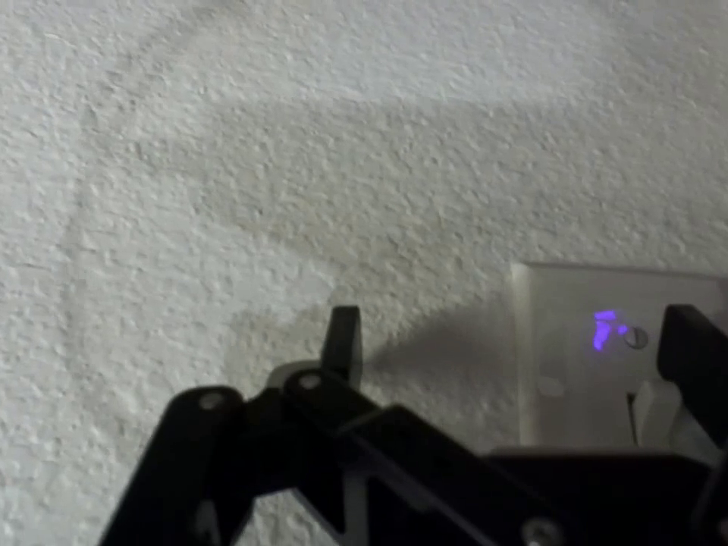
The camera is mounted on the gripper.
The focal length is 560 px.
The wall seen at 390,45 is it farther from camera than the spot at pixel 112,369? (yes/no)
yes

Depth reading at the spot at pixel 111,51, in mm?
260mm

Figure out whether the spot at pixel 70,90 or the spot at pixel 572,251 is nearer the camera.
the spot at pixel 572,251

Is the spot at pixel 667,67 farther from the camera than the spot at pixel 132,381, or is it the other way around?
the spot at pixel 667,67

Tell me the distance from the viewpoint to the spot at pixel 2,509. Measure in mm.
150mm

Any idea how far the spot at pixel 132,381 is from the wall seen at 390,45, in mm?
184mm

What is the Euclidean distance between the spot at pixel 111,51 and the spot at pixel 2,509, in mm?
195mm

